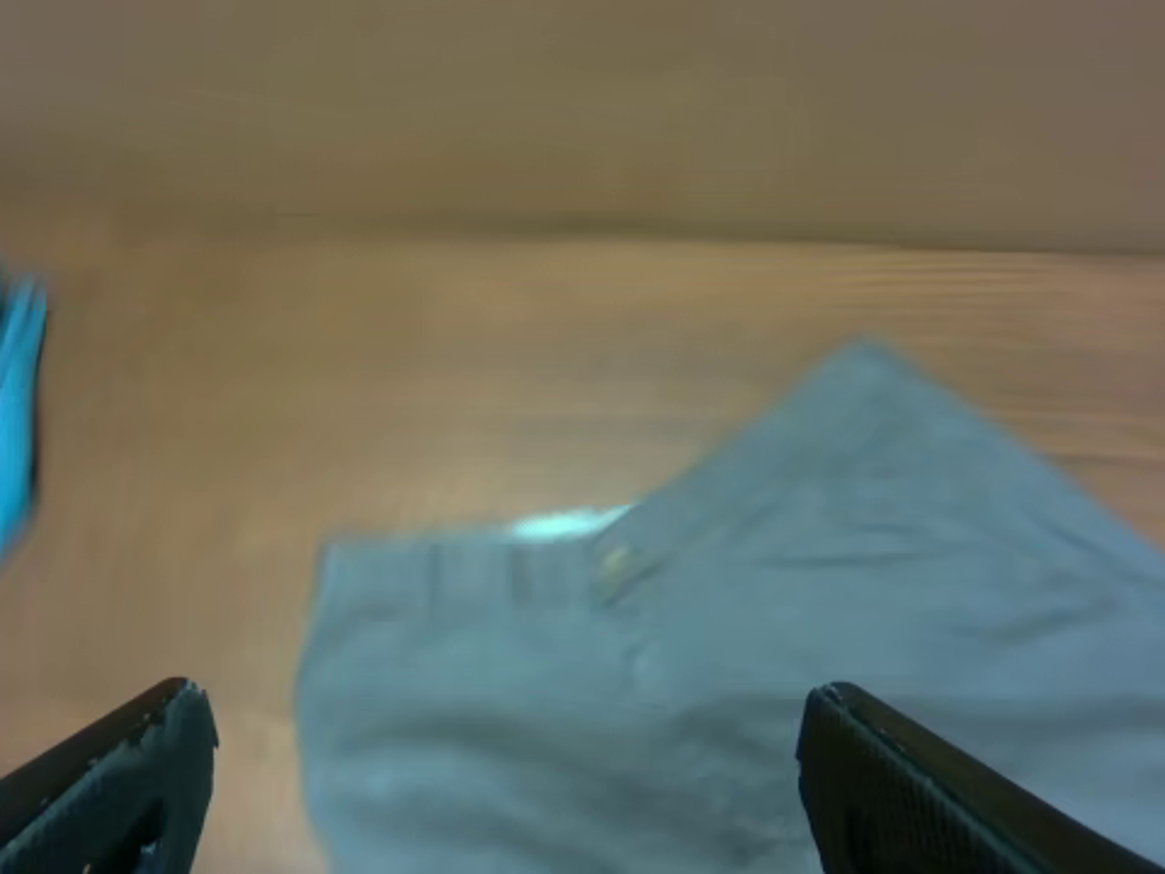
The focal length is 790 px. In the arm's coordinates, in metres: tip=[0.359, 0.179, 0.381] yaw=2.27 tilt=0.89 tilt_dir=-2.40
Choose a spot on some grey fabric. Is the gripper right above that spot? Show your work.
Grey fabric: at (552, 688)
Going straight down, the gripper lands at: (543, 799)
Gap right in the picture ≈ 0.007 m
Gap up in the picture ≈ 0.061 m
Picture right, in the arm's axes = (cos(yaw), sin(yaw)) = (cos(2.27), sin(2.27)) = (-0.644, 0.765)
Picture up, in the arm's axes = (-sin(yaw), cos(yaw)) = (-0.765, -0.644)
Move = gap right * picture right + gap up * picture up = 0.007 * (-0.644, 0.765) + 0.061 * (-0.765, -0.644) = (-0.051, -0.034) m
New position = tip + move = (0.359, 0.179) + (-0.051, -0.034) = (0.308, 0.145) m
Distance to move = sqrt((-0.051)^2 + (-0.034)^2) = 0.061 m
Lined up (within 0.02 m)? 0.061 >= 0.02, so no
